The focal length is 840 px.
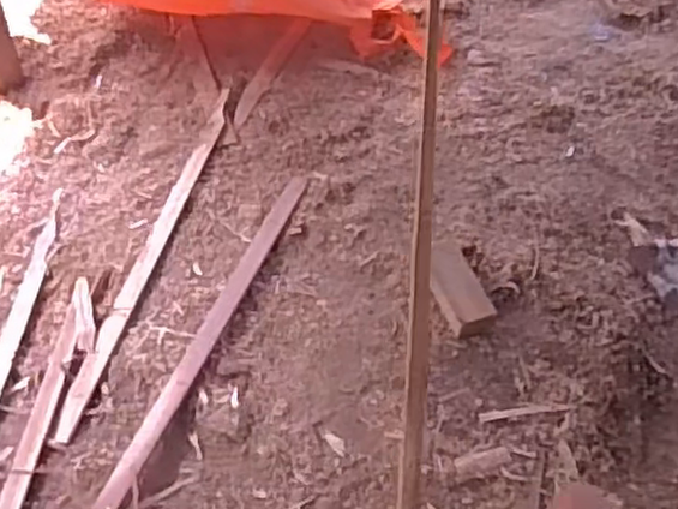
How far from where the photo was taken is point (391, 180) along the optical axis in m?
1.02

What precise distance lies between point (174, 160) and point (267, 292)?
22.8 cm

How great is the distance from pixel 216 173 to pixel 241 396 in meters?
0.31

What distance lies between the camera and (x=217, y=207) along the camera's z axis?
0.99 meters

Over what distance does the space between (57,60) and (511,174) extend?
2.009 ft

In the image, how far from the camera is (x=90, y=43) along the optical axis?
1.12 m

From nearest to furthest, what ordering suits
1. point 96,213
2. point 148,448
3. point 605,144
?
point 148,448, point 96,213, point 605,144

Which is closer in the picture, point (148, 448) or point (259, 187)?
point (148, 448)

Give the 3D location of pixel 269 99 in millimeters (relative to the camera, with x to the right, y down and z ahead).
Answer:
(-92, -206, 1113)

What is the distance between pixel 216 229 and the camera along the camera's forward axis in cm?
97.3

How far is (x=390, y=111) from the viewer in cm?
111.9

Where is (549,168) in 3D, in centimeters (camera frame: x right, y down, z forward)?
(25.8, -10.6, 105.1)

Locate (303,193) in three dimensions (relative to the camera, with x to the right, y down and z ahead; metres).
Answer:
(-0.043, -0.073, 1.012)

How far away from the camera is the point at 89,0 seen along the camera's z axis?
3.780ft

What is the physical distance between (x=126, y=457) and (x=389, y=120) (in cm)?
55.5

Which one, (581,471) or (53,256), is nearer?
(581,471)

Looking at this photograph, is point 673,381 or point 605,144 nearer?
point 673,381

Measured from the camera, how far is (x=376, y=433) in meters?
0.82

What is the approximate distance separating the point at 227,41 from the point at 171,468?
2.072 feet

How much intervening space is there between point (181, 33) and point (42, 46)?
188mm

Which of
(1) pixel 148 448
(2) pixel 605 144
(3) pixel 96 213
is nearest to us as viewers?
(1) pixel 148 448

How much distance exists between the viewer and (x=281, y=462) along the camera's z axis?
801mm

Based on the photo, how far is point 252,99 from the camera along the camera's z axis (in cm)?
110.9
